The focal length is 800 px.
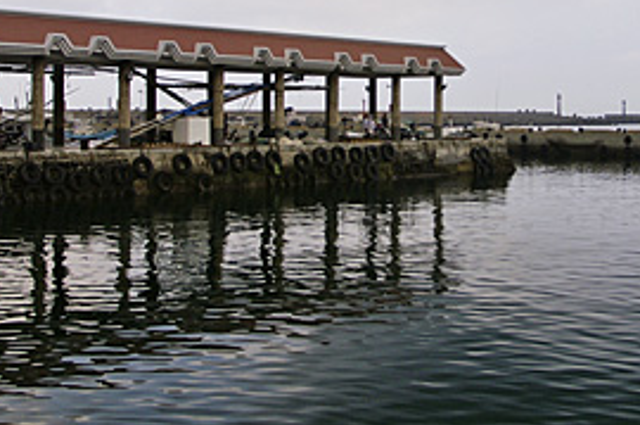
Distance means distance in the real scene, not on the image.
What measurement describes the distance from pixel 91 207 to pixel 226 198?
25.2 ft

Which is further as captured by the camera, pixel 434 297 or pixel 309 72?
pixel 309 72

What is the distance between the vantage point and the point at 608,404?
12738 millimetres

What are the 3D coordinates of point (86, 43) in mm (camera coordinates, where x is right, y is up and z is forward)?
(-12822, 9421, 45727)

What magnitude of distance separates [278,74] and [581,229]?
87.6 ft

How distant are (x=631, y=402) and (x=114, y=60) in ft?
132

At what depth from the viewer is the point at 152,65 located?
50.8 m

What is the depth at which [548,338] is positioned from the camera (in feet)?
54.6

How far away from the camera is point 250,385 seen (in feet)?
46.7

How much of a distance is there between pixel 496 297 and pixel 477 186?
3645 cm

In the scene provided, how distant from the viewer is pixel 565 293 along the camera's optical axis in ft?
68.9

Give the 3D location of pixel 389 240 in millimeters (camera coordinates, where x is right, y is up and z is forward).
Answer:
(2777, -1081, 31397)

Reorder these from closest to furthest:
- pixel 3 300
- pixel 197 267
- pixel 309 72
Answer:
1. pixel 3 300
2. pixel 197 267
3. pixel 309 72

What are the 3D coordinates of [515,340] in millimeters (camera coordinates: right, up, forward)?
(4084, -2649, 16633)

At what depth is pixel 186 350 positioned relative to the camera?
16.7 meters

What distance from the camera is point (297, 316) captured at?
1929 cm

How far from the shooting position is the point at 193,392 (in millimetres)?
13991

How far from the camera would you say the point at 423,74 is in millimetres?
60932

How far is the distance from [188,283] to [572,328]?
11065mm

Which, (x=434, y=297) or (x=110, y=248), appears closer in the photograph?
(x=434, y=297)

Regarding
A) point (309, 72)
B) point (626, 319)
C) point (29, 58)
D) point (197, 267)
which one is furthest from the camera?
point (309, 72)

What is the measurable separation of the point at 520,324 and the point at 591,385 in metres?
4.41

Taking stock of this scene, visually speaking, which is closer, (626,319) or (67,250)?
(626,319)
